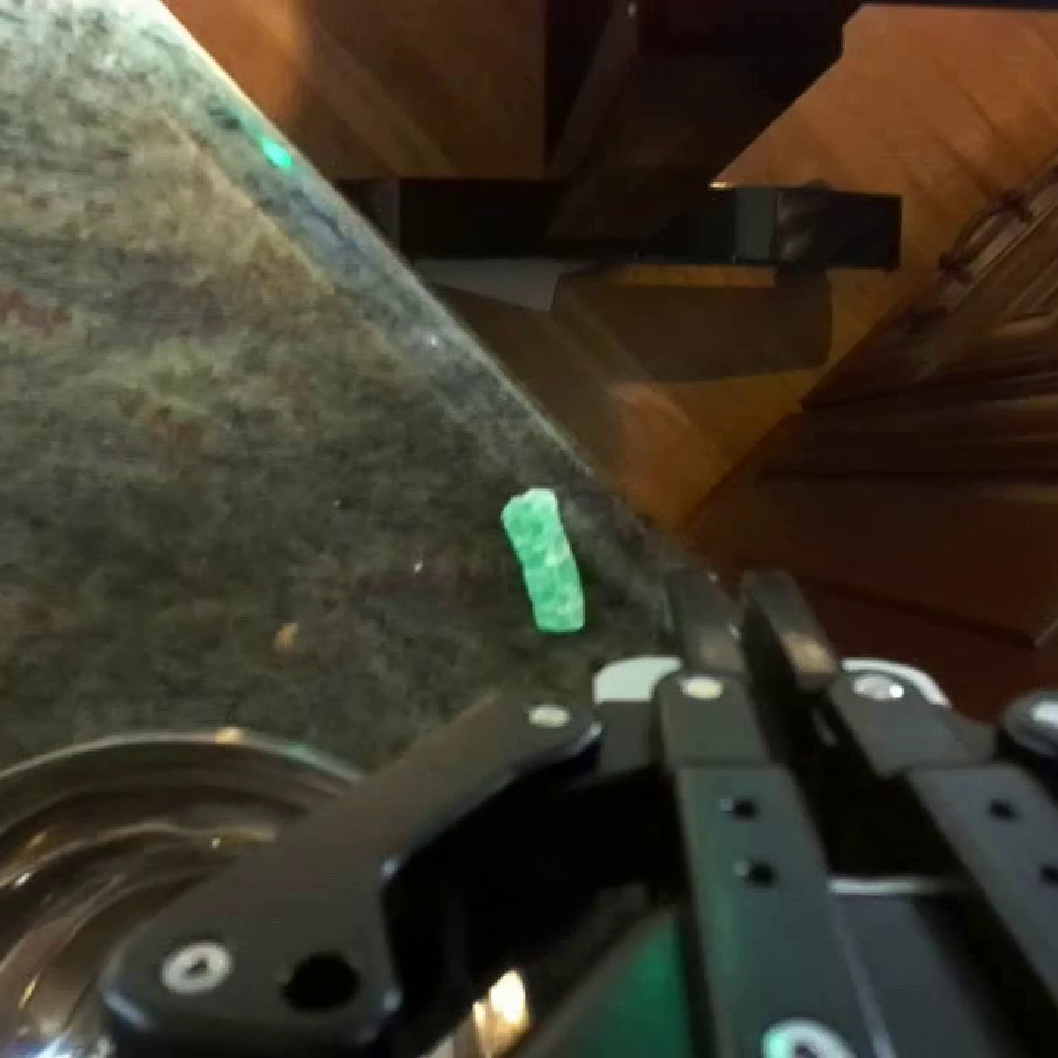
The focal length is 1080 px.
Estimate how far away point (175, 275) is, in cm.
22.5
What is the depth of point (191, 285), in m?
0.226
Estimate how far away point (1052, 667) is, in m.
0.392
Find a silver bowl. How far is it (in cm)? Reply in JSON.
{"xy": [27, 850], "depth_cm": 18.4}
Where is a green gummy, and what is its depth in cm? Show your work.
Position in the image: (529, 516)
Edges: (524, 492), (565, 632)
Size in the image = sqrt((565 - 524)^2 + (632 - 492)^2) = 146 px
Real size ≈ 3.2 cm
Distance from the camera = focal length * real size / size in the image = 1080 * 3.2 / 146 = 23.7 cm
